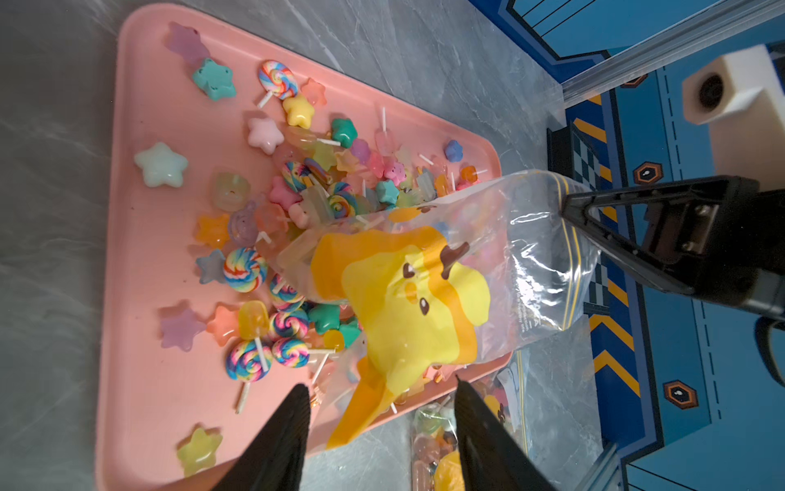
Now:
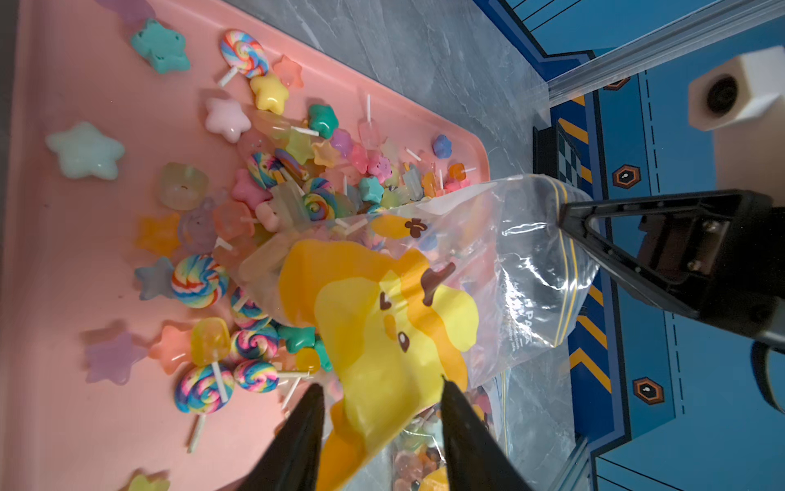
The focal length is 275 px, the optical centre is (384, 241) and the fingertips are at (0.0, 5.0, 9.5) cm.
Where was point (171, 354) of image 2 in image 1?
[222, 330]
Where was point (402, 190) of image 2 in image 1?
[416, 192]
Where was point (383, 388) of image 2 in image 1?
[403, 342]
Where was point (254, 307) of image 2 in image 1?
[289, 292]
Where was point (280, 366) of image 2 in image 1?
[310, 345]
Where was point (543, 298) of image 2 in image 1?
[550, 282]
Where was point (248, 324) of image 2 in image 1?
[284, 307]
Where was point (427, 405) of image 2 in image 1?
[442, 366]
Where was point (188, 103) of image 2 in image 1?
[234, 123]
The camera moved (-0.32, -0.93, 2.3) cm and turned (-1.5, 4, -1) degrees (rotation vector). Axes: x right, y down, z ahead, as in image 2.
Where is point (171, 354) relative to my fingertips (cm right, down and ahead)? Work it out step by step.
Same point in image 1: (222, 330)
Lens distortion: small
With the camera's turn undone = (222, 330) rotated by (1.5, -4, 1) degrees = (195, 323)
Parallax in y = 323 − 354 = -31 px
Pixels from centre = 323 − 241 = 82 px
Depth = (focal length × move down − pixels from centre × move ahead) ÷ parallax = (275 × (-0.93) − 82 × 2.3) ÷ (-31) = (-255.75 − 188.6) ÷ (-31) = -444.35 ÷ (-31) = 14.3 cm
Right of the camera ≈ -11.1 cm
Down from the camera ≈ 5.6 cm
From the fingertips = (right, down, depth) − fingertips = (-11.1, 5.6, 14.3) − (0.0, 5.0, 9.5) = (-11.1, 0.6, 4.8) cm
If I closed now, would that point be between the fingertips? no
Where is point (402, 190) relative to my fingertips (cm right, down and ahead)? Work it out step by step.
Same point in image 1: (416, 192)
Lens distortion: small
With the camera's turn undone = (416, 192) rotated by (1.5, -4, 1) degrees = (398, 185)
Parallax in y = 185 − 190 = -5 px, too small to triangulate
Estimated depth ≈ 25.6 cm
Right of the camera ≈ 1.7 cm
Down from the camera ≈ -4.4 cm
From the fingertips = (right, down, depth) − fingertips = (1.7, -4.4, 25.6) − (0.0, 5.0, 9.5) = (1.7, -9.4, 16.1) cm
If I closed now, would that point be between the fingertips? no
